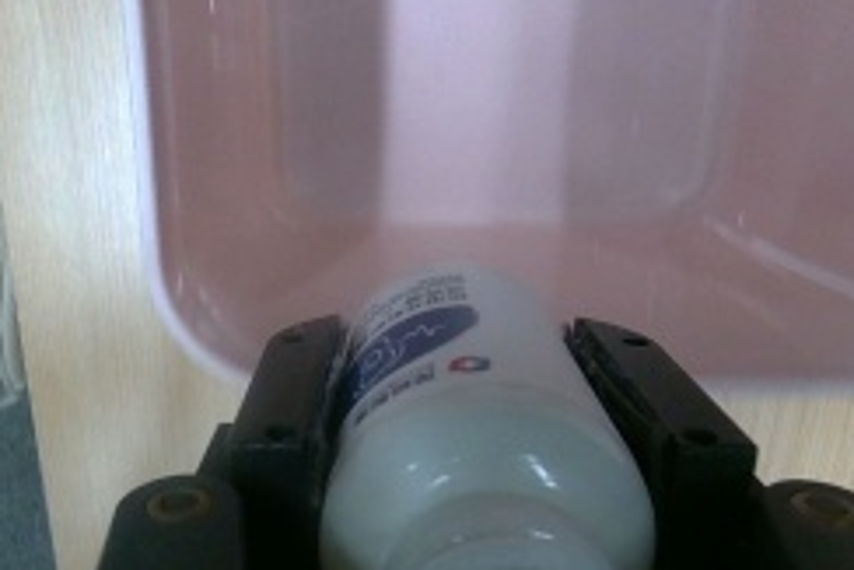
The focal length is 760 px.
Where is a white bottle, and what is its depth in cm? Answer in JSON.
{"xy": [488, 529], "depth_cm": 6.3}
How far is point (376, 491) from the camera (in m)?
0.071
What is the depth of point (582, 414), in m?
0.075
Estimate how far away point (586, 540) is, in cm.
6.4
